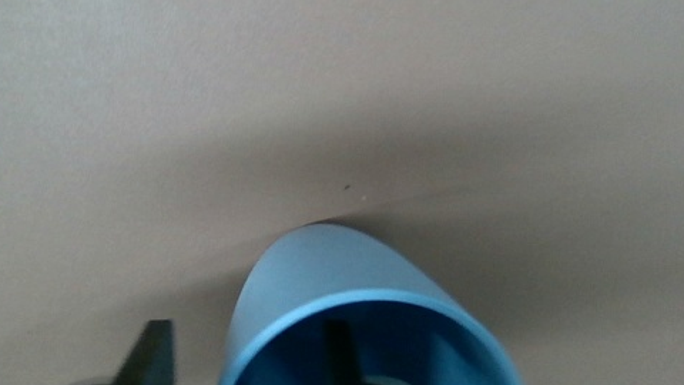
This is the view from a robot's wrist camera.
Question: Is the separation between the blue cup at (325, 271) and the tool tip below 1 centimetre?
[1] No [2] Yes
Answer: [1] No

